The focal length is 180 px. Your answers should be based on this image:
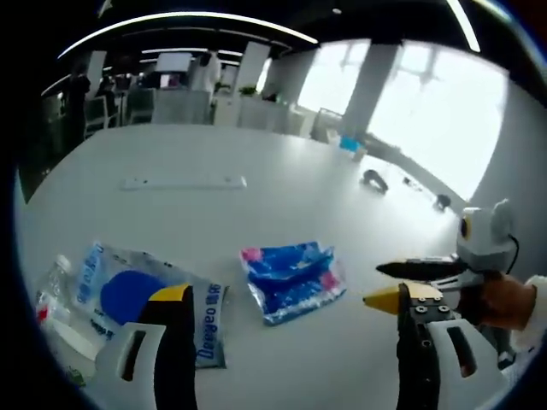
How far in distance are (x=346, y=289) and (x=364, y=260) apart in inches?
3.56

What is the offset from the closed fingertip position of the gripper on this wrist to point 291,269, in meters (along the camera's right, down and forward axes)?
(0.004, 0.027, 0.104)

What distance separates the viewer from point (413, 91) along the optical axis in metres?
1.597

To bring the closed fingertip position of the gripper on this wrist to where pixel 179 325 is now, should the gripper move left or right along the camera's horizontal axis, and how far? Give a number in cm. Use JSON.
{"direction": "left", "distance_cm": 4.8}

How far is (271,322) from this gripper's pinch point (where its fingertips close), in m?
0.093

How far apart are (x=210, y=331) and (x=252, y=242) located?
0.516 feet

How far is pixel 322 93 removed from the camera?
3.047 meters

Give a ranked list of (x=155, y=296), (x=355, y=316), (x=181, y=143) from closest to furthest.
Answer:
(x=155, y=296) → (x=355, y=316) → (x=181, y=143)

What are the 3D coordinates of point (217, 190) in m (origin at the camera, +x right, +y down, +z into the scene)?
(-0.154, -0.042, 0.357)

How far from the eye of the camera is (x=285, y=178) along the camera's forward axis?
49.4 centimetres

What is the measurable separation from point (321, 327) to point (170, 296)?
18.4cm

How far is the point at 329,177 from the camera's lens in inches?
23.85

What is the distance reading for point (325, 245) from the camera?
321 mm

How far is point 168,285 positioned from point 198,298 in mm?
40

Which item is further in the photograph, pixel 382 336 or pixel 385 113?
pixel 385 113

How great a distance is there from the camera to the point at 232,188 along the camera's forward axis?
1.242 feet

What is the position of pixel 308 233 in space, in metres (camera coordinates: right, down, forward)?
(0.033, 0.043, 0.334)

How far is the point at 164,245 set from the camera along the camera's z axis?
211mm

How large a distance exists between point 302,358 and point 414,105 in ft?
8.688

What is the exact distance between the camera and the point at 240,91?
108.61 inches

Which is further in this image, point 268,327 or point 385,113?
point 385,113

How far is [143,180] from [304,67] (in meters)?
4.653

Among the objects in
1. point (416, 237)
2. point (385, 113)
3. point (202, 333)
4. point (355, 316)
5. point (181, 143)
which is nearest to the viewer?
point (202, 333)

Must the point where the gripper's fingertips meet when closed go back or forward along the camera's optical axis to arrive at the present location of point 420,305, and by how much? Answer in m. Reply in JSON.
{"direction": "back", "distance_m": 0.055}

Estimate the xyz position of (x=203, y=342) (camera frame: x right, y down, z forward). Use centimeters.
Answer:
(-8.5, 12.9, 12.6)

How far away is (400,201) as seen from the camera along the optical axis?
679mm

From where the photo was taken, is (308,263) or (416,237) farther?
(416,237)
